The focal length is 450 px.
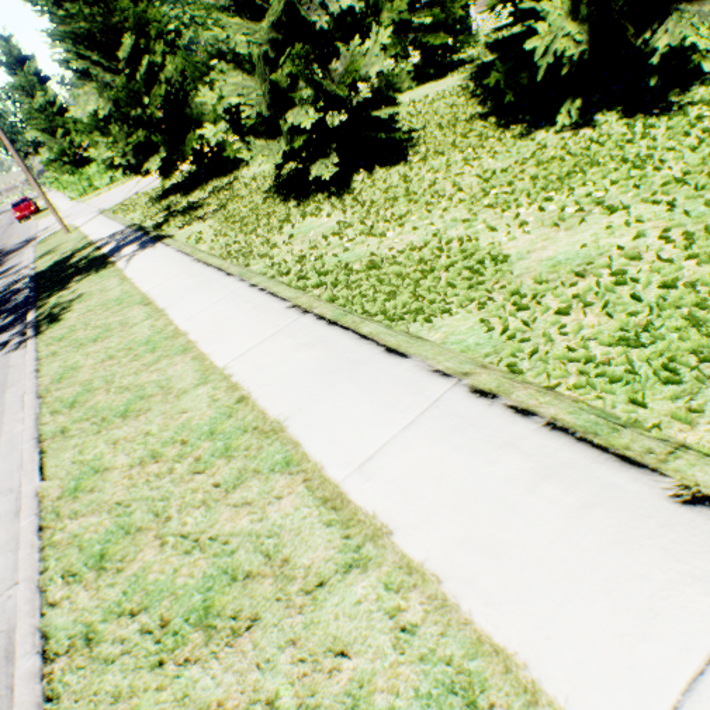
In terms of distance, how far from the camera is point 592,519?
2370 mm

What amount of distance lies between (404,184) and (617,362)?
5.63m

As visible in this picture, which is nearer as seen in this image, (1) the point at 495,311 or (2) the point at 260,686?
(2) the point at 260,686

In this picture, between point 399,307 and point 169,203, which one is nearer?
point 399,307

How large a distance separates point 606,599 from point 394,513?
1048 millimetres

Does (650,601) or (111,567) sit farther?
(111,567)

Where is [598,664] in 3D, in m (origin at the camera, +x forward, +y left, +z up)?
(1.93, -0.93, -1.19)

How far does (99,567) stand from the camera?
9.93ft

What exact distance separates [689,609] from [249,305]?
16.1 ft

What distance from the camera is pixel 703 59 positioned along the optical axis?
5672 millimetres

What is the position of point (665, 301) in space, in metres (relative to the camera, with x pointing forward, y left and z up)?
(3.44, -2.23, 0.40)

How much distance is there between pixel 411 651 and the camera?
7.00ft

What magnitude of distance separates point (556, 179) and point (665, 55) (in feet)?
7.08

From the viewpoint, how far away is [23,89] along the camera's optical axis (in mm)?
30995

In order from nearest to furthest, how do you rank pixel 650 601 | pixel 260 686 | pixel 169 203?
pixel 650 601, pixel 260 686, pixel 169 203

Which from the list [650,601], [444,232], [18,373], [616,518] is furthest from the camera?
[18,373]

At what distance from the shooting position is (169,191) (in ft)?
58.9

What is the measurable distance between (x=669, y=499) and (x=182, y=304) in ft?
20.0

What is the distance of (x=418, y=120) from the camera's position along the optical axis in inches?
491

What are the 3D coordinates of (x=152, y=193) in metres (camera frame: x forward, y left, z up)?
(19.58, 9.39, 7.50)

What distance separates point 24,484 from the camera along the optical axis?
13.4ft

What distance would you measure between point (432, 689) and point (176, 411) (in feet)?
10.4

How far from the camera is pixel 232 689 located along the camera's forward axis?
221cm
